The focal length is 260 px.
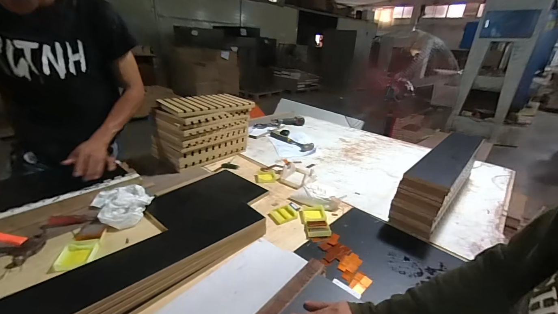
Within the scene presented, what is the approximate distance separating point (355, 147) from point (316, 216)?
2.146ft

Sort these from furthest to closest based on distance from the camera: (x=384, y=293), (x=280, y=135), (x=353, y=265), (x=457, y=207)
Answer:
(x=280, y=135) → (x=457, y=207) → (x=353, y=265) → (x=384, y=293)

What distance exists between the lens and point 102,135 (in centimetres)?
85.7

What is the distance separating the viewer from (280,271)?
0.56 m

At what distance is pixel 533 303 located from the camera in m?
0.20

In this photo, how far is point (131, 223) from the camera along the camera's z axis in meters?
0.71

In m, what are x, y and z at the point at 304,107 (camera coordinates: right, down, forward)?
(0.268, -0.521, 2.777)

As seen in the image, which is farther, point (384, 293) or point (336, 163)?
point (336, 163)

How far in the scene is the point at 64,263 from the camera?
1.945 ft

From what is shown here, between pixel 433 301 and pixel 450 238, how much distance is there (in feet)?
1.41

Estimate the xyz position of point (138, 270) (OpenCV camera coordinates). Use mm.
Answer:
(-297, 239, 555)

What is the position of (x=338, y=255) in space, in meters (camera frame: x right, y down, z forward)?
(0.147, 0.243, 0.650)

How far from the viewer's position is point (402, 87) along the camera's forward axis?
1512mm

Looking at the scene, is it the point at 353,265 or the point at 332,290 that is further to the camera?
the point at 353,265

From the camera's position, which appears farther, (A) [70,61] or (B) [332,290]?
(A) [70,61]

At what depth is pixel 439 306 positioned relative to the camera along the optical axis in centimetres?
37.8

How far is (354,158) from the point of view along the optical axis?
121.9cm

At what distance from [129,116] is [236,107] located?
388mm

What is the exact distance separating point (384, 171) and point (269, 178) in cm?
49.0

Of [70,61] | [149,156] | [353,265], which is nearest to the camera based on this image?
[353,265]

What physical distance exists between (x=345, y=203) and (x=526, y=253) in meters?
0.55

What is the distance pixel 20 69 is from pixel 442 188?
1197 millimetres

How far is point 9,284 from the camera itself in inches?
21.26
